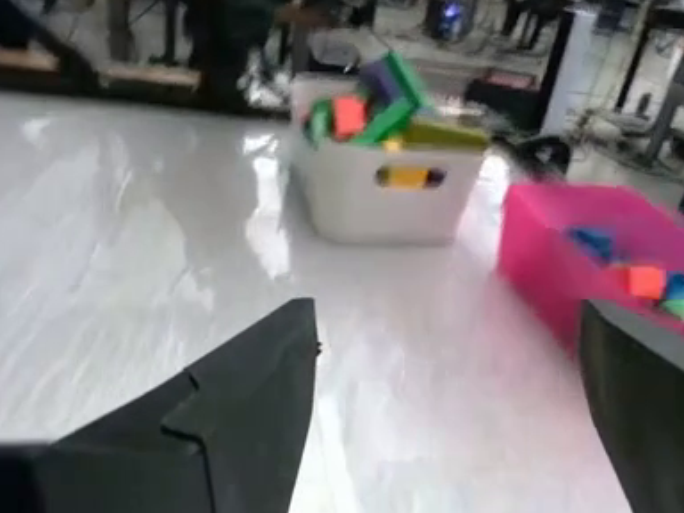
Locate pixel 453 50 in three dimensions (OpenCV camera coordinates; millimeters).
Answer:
(991, -1826, 5001)

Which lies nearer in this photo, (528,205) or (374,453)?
(374,453)

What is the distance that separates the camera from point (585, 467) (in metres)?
0.292

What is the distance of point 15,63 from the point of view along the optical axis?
675 millimetres

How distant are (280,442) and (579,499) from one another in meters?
0.243

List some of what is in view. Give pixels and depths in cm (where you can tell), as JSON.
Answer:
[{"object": "white bin", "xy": [389, 182], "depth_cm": 44.1}, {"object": "red bin", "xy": [645, 289]}]

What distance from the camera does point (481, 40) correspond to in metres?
4.927

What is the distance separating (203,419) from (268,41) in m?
0.673

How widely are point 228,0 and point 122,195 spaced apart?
270 mm

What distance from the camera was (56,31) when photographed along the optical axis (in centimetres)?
63.8

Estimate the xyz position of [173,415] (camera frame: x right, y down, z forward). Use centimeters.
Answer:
(-1.9, 1.8, 6.7)

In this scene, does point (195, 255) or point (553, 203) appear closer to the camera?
point (195, 255)

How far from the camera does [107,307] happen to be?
35.5 centimetres

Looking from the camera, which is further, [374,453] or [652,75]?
[652,75]

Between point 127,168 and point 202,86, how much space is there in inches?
7.74

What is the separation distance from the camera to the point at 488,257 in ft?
1.566

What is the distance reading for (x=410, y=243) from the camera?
0.479 m

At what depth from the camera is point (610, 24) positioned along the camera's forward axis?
3924mm
